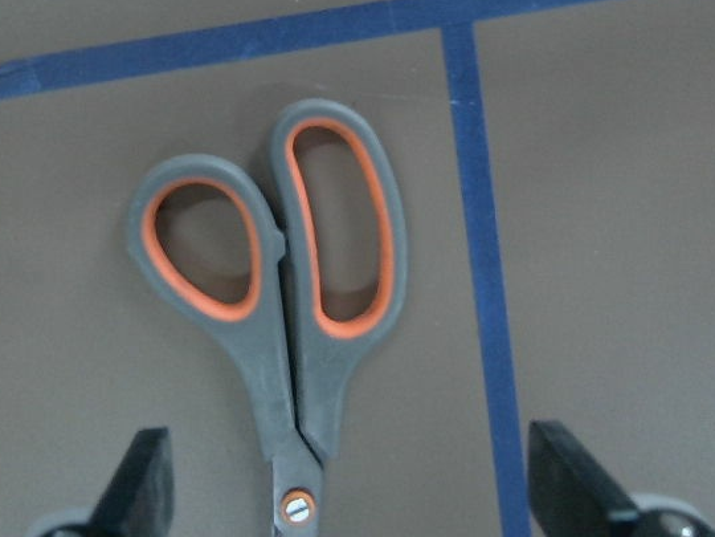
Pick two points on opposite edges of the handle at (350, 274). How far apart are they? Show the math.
Physical size ≈ 3.4 cm
Endpoints: (295, 281), (405, 269)
Size in pixels = √((405 − 295)² + (281 − 269)²) = 111 px
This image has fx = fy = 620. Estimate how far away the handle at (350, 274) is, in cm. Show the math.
Depth = focal length × physical size / size in pixels = 620 × 3.4 / 111 = 19.0 cm
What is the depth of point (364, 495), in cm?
19.8
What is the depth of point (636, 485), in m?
0.208
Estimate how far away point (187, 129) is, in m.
0.177
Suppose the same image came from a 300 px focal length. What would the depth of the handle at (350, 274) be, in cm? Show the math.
Depth = focal length × physical size / size in pixels = 300 × 3.4 / 111 = 9.2 cm
